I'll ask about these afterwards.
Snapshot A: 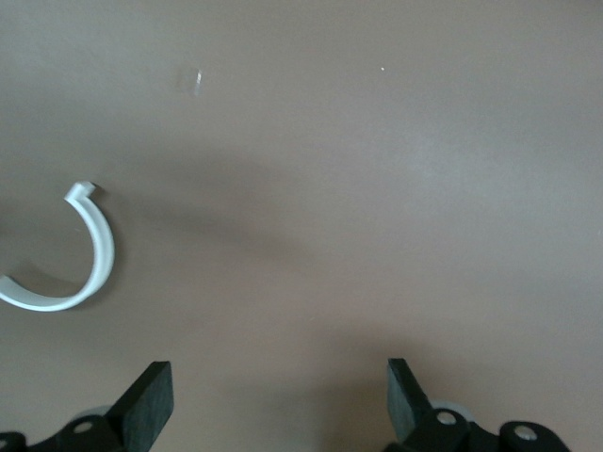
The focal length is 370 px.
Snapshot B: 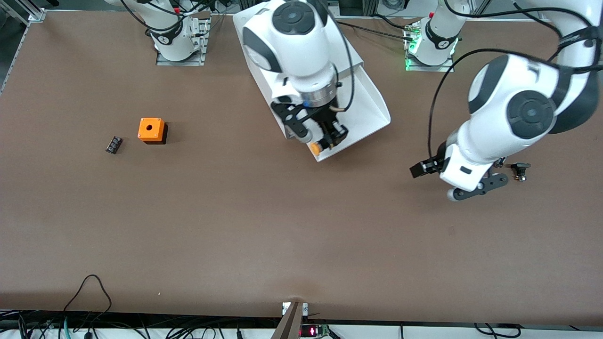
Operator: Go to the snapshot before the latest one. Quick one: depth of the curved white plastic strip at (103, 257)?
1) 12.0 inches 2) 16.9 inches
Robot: 2) 16.9 inches
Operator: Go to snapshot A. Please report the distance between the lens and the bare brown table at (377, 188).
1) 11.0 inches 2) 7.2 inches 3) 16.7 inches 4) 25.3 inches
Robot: 3) 16.7 inches
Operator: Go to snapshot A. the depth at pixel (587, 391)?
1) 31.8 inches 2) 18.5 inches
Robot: 2) 18.5 inches
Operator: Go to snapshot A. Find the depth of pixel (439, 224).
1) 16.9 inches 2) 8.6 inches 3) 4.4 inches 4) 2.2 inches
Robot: 1) 16.9 inches
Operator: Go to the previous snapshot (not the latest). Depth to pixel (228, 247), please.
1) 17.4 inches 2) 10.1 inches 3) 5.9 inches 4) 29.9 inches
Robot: 1) 17.4 inches
